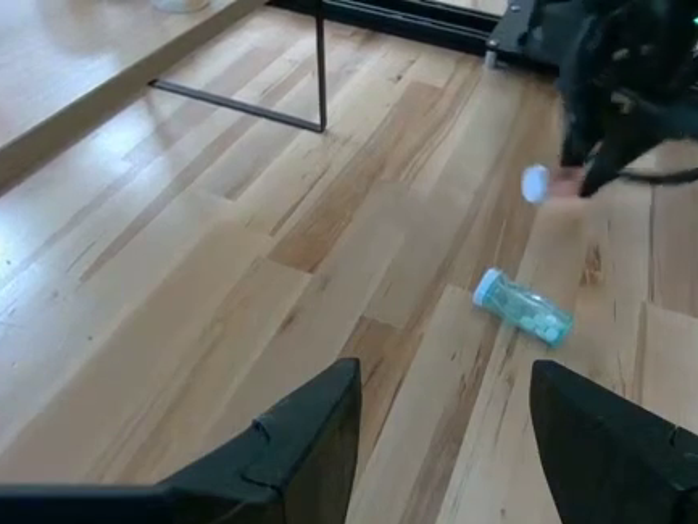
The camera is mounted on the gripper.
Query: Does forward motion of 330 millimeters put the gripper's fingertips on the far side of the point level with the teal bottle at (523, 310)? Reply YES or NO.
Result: YES
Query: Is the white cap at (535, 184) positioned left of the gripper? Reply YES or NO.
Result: NO
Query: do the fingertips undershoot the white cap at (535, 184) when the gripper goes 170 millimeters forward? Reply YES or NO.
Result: YES
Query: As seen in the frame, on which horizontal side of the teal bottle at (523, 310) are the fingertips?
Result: Left
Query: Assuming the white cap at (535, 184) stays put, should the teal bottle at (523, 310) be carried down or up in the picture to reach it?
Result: Up
